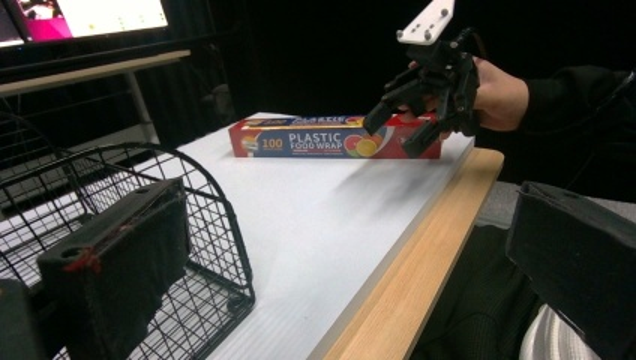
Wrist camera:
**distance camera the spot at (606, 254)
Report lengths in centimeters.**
about 6.0 centimeters

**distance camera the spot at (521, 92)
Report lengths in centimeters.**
about 38.2 centimeters

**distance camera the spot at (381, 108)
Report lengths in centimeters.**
about 40.9 centimeters

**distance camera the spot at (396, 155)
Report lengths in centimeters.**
about 48.4 centimeters

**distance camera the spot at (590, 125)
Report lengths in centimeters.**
about 38.2 centimeters

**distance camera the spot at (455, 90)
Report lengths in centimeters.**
about 34.6 centimeters

